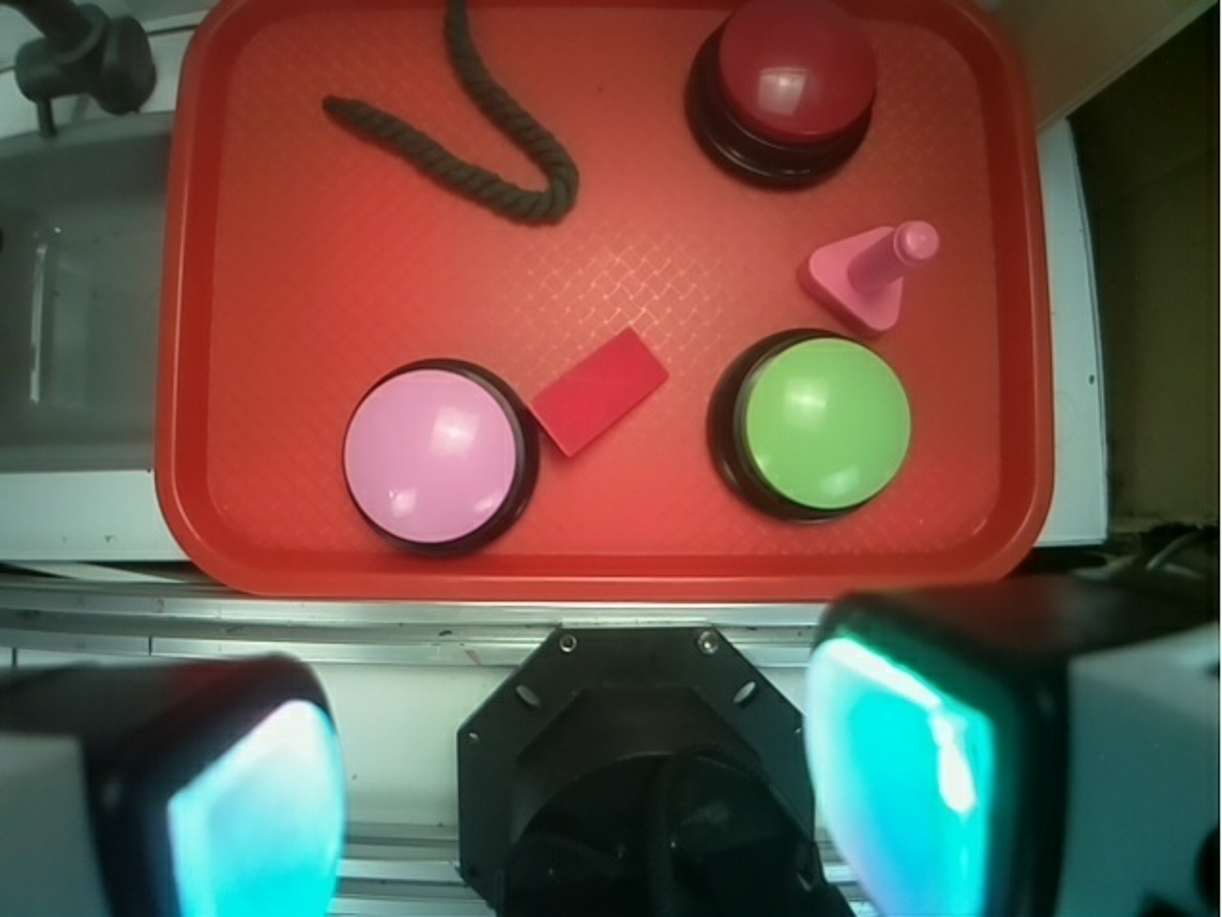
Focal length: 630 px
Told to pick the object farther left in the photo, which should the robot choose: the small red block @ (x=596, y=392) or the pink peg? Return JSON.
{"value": "the small red block"}
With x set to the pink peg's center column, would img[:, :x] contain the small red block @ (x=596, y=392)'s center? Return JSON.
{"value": "yes"}
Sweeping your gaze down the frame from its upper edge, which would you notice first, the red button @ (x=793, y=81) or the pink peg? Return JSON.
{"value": "the red button"}
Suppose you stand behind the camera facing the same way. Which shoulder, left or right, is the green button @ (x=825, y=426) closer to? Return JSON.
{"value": "right"}
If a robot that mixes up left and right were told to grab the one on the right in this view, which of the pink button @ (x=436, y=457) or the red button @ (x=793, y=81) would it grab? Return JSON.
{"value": "the pink button"}
